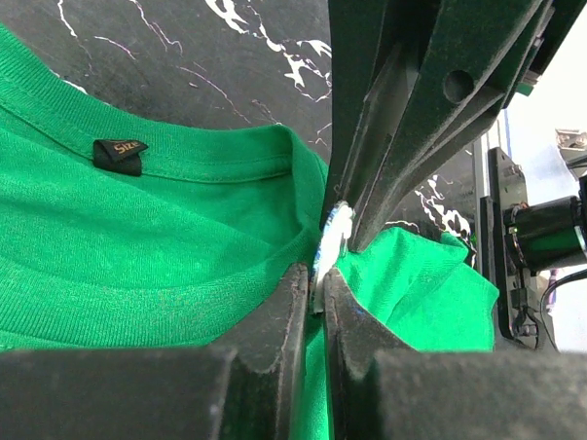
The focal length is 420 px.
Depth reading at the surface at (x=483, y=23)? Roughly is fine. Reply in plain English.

Looking through the camera, the surface at (x=483, y=23) is about 10 cm away.

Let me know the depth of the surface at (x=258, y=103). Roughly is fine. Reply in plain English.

By my estimate, the surface at (x=258, y=103) is 22 cm from the camera.

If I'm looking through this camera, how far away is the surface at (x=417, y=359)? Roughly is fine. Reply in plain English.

The surface at (x=417, y=359) appears at a camera distance of 3 cm.

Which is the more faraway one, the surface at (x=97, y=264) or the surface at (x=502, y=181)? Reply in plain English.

Comparing the surface at (x=502, y=181) and the surface at (x=97, y=264), the more distant object is the surface at (x=502, y=181).

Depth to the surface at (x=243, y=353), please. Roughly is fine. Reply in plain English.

The distance from the camera to the surface at (x=243, y=353) is 7 cm.

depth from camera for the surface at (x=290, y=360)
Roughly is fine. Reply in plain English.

Along the camera's viewing axis, the surface at (x=290, y=360) is 8 cm out.

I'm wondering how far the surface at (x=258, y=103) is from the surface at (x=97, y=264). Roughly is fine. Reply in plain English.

Taking depth into account, the surface at (x=97, y=264) and the surface at (x=258, y=103) are 12 cm apart.

